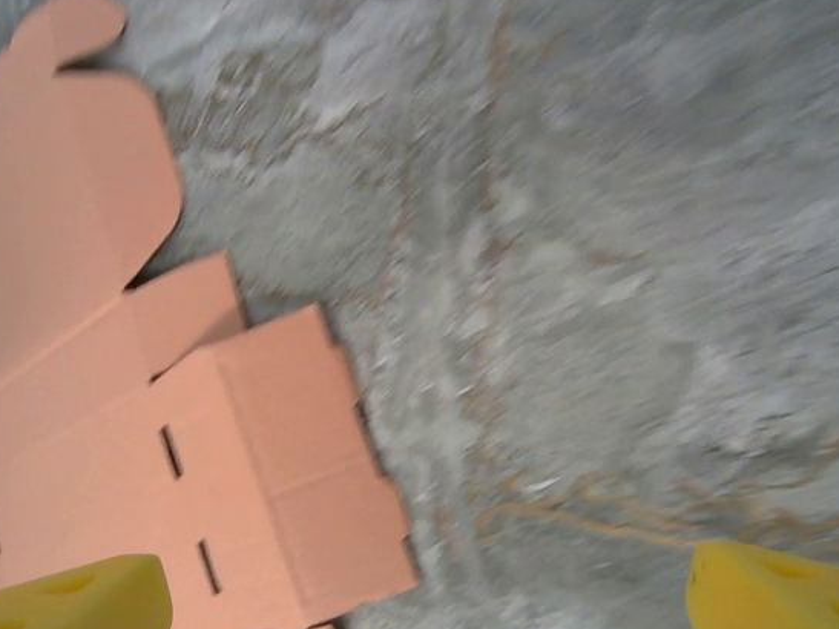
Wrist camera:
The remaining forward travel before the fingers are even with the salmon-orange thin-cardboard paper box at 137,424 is 13.0 cm.
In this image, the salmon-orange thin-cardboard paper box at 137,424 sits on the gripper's left.
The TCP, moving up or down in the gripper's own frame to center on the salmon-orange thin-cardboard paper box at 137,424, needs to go 5.5 cm down.
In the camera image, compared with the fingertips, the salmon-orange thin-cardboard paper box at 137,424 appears higher.
